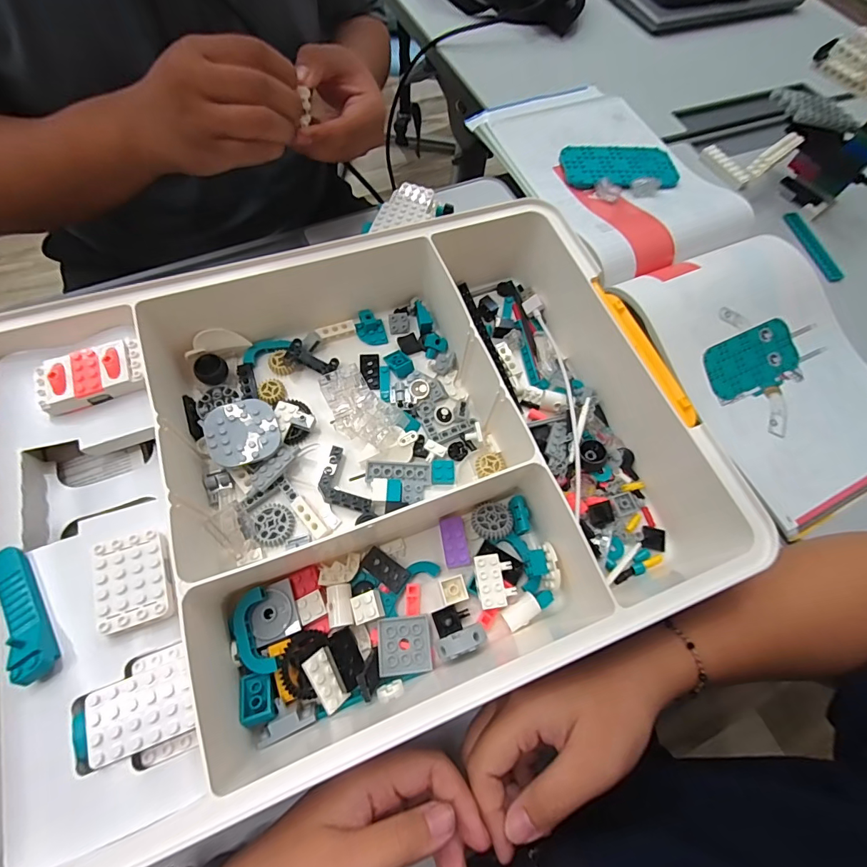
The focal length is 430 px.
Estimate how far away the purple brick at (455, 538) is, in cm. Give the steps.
Edges: (449, 516), (459, 567)
Actual span ~ 3.6 cm
Apparent span = sqrt((459 - 449)**2 + (567 - 516)**2) = 52 px
Distance = focal length * actual span / apparent span = 430 * 3.6 / 52 = 29.8 cm
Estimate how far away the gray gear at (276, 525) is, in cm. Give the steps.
Edges: (273, 502), (273, 549)
Actual span ~ 3.2 cm
Apparent span = 549 - 502 = 47 px
Distance = focal length * actual span / apparent span = 430 * 3.2 / 47 = 29.3 cm
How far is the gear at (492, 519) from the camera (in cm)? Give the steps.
Edges: (470, 521), (513, 521)
Actual span ~ 2.9 cm
Apparent span = 513 - 470 = 43 px
Distance = focal length * actual span / apparent span = 430 * 2.9 / 43 = 29.0 cm
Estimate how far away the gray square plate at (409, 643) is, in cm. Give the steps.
Edges: (405, 616), (405, 677)
Actual span ~ 3.7 cm
Apparent span = 677 - 616 = 61 px
Distance = focal length * actual span / apparent span = 430 * 3.7 / 61 = 26.1 cm
